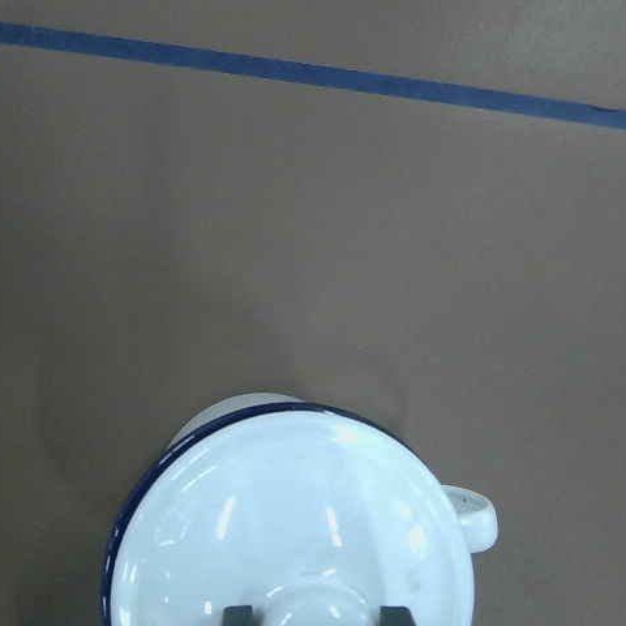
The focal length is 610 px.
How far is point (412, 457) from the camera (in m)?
0.19
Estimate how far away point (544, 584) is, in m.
0.29
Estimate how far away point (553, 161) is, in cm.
29.2
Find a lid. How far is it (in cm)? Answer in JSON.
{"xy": [300, 521], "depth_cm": 18.0}
